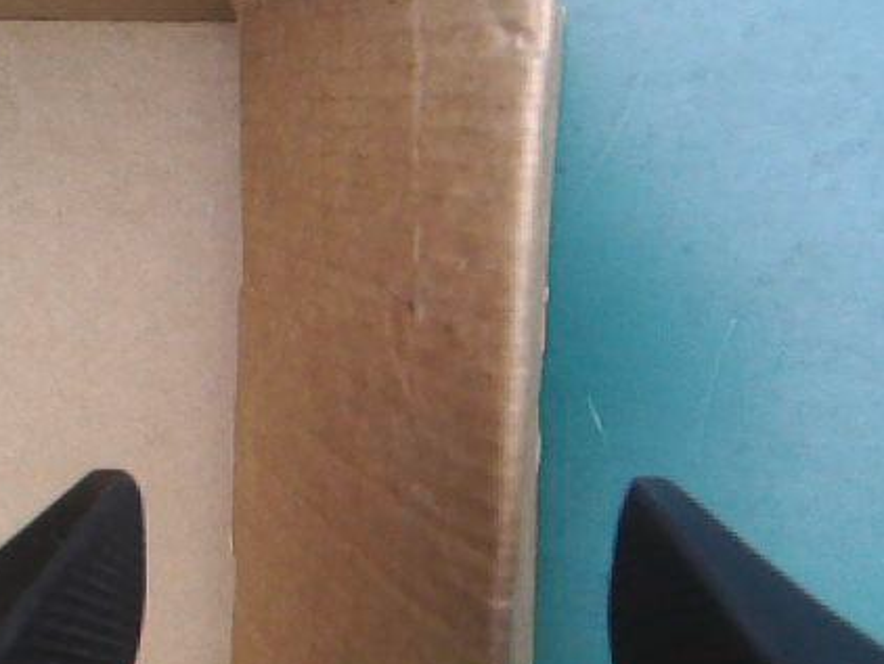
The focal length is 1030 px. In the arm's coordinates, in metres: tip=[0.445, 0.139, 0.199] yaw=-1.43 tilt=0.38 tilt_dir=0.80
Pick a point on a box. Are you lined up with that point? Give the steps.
Box: at (120, 156)
Going straight down, the gripper lands at: (489, 391)
Offset right in the image ≈ -0.084 m
Offset up in the image ≈ 0.050 m
Image right, in the arm's axes = (cos(yaw), sin(yaw)) = (cos(-1.43), sin(-1.43)) = (0.140, -0.990)
Image up, in the arm's axes = (-sin(yaw), cos(yaw)) = (0.990, 0.140)
Move = offset right × image right + offset up × image up = -0.084 × (0.140, -0.990) + 0.050 × (0.990, 0.140) = (0.038, 0.090) m
Goal = tip + move = (0.445, 0.139) + (0.038, 0.090) = (0.483, 0.229) m
Distance to move = √(0.038² + 0.090²) = 0.098 m
Lined up (within 0.02 m)? 0.098 ≥ 0.02, so no
